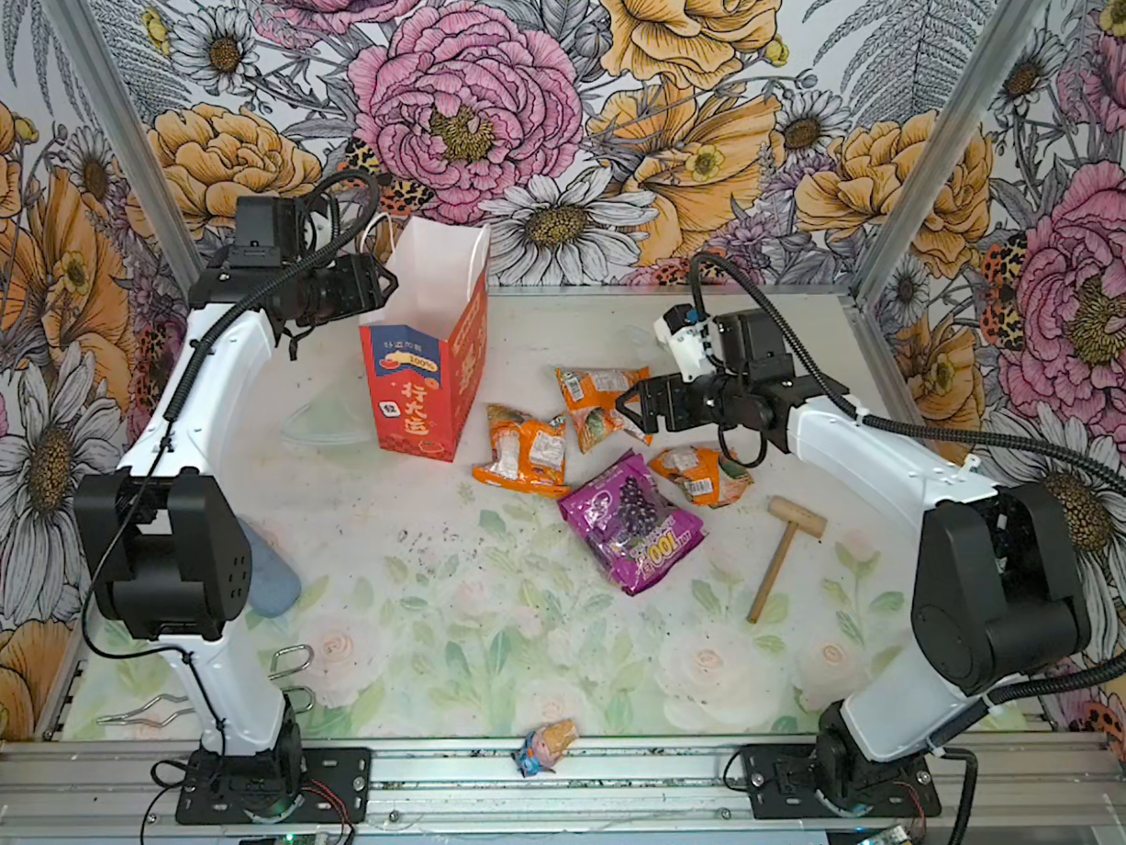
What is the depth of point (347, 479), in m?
1.007
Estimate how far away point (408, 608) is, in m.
0.883
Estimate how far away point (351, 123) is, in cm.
102.6
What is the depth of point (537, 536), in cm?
94.4
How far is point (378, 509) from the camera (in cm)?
96.8
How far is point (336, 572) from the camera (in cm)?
90.9
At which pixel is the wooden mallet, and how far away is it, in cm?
(797, 517), 94.2 cm
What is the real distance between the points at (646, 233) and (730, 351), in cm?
47.9
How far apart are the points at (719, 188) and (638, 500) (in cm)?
54.2
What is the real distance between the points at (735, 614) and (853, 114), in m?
0.727
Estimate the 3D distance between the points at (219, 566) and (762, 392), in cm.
50.4
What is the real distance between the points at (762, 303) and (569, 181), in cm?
53.2
